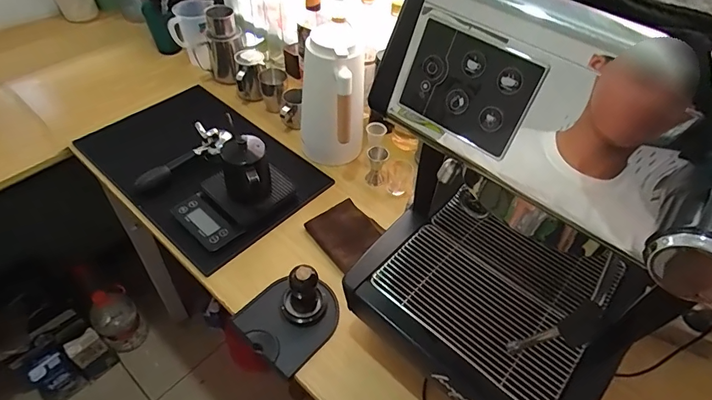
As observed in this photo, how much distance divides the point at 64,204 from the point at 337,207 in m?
0.738

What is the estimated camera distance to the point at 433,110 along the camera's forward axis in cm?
32.2

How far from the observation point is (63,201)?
3.403ft

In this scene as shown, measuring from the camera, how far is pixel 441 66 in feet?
1.009

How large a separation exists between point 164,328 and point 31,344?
402 mm

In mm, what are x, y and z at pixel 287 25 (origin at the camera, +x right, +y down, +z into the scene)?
(-166, -424, 1027)

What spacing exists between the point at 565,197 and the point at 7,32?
4.703ft

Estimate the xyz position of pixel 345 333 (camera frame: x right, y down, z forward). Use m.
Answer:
(-0.015, 0.199, 0.632)

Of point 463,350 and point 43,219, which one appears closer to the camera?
point 463,350

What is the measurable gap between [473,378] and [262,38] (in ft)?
3.206

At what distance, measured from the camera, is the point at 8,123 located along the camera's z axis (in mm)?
920

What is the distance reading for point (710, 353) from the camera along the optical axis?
0.638 m

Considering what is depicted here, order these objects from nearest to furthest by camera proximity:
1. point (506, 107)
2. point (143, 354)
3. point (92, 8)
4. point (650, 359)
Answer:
point (506, 107)
point (650, 359)
point (92, 8)
point (143, 354)

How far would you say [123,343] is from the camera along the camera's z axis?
1480 mm

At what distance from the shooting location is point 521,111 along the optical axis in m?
0.281

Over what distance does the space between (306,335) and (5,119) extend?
2.834 ft

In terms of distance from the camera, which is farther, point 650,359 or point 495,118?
point 650,359

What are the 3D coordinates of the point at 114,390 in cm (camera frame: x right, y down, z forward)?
(-80.8, 63.7, 141.3)

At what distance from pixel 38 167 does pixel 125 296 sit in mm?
706

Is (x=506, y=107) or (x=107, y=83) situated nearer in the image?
(x=506, y=107)

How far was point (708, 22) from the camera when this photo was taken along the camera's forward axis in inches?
9.99

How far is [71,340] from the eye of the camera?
1.309m

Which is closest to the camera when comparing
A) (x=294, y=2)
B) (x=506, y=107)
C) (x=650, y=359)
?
(x=506, y=107)
